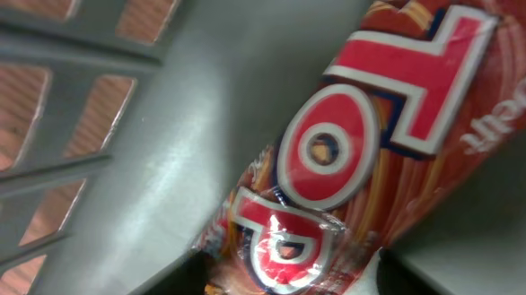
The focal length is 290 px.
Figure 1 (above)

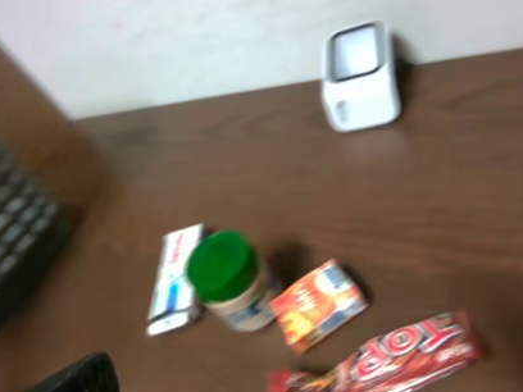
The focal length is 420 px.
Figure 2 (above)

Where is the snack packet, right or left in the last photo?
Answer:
Right.
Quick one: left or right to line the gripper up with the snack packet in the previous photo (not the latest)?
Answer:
Right.
